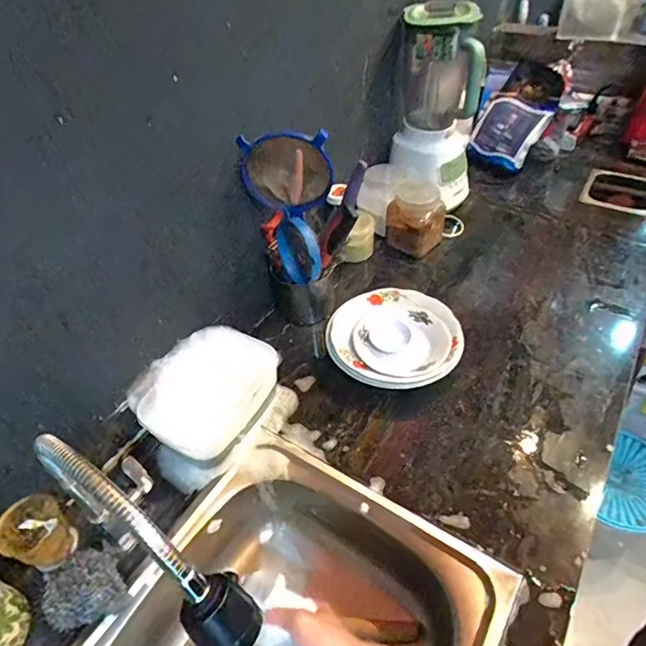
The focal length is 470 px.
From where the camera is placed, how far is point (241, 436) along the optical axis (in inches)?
27.17

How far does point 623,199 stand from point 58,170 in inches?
47.62

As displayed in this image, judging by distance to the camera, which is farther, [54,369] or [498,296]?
[498,296]

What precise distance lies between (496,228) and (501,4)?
700mm

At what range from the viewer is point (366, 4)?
79.6 centimetres

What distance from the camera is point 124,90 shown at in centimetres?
57.4

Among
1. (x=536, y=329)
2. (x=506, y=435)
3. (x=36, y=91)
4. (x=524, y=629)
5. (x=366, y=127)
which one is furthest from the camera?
(x=366, y=127)

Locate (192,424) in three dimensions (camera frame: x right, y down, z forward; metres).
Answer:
(-0.185, 0.143, 0.670)

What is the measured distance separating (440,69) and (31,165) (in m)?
0.730

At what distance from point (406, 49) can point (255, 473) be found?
0.785 meters

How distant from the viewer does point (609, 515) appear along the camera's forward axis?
1194 millimetres

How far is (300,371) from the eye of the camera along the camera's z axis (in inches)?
31.55

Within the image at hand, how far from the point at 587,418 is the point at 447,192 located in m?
0.576

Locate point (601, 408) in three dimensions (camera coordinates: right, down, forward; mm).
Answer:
(423, 129, 721)

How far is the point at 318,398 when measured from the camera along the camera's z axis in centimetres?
76.5

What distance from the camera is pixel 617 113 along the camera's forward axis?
1.340m

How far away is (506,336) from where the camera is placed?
0.823 metres

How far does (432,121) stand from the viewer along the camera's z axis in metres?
0.964

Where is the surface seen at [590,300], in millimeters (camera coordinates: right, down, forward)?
(502, -42, 889)

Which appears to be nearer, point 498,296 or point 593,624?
point 498,296

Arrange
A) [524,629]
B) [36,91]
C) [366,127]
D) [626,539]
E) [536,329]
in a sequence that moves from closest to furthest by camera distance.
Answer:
1. [36,91]
2. [524,629]
3. [536,329]
4. [366,127]
5. [626,539]

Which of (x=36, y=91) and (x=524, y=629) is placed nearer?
(x=36, y=91)

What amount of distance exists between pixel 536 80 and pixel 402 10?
489 millimetres
